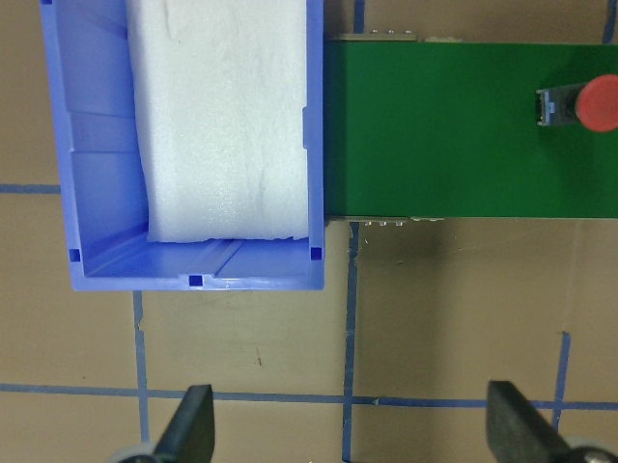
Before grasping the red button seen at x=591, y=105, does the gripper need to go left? Nope.
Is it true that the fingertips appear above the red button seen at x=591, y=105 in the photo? Nope.
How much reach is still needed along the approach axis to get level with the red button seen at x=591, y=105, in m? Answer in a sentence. Along the gripper's pointing direction, the red button seen at x=591, y=105 lies ahead of the fingertips by 0.169 m.
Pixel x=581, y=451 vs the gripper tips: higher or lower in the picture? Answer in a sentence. In the picture, pixel x=581, y=451 appears lower than the gripper tips.
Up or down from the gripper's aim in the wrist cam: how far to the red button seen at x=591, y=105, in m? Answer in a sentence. Relative to where the jaws point in the wrist view, the red button seen at x=591, y=105 is 0.129 m up.
